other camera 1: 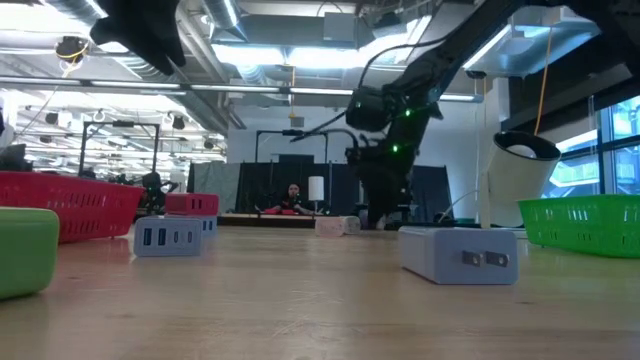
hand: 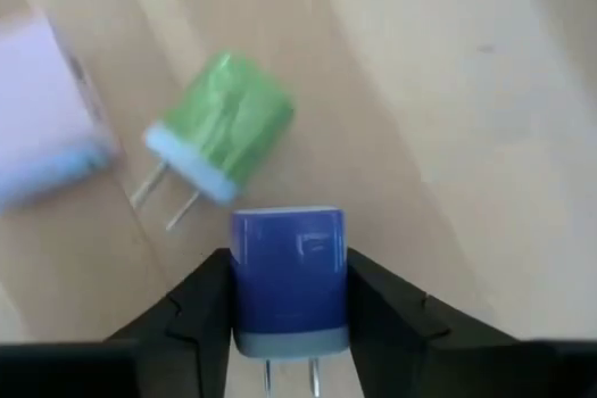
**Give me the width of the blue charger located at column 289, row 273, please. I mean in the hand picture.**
approx. 2.6 cm

